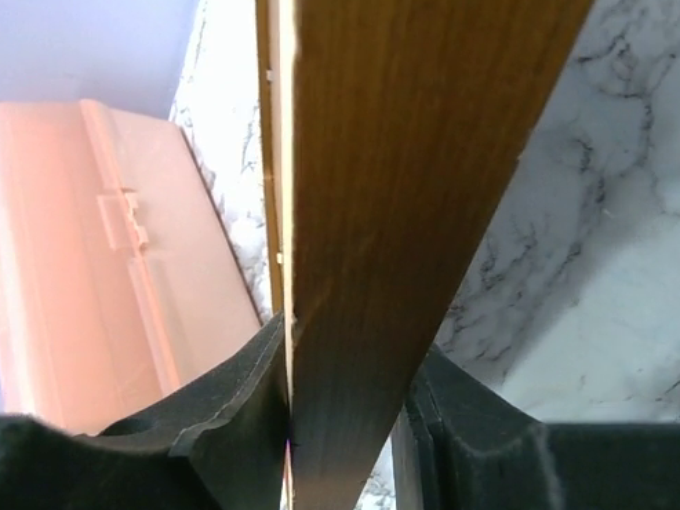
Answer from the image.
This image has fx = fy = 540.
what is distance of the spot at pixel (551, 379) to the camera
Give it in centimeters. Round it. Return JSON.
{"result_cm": 30}

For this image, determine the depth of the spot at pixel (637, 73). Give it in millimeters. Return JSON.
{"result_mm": 250}

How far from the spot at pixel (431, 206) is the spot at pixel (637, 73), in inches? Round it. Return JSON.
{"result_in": 10}

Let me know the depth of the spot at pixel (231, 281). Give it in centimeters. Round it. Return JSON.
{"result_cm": 57}

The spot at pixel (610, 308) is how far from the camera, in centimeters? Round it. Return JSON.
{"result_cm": 27}

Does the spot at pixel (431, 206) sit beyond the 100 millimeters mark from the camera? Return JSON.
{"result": false}

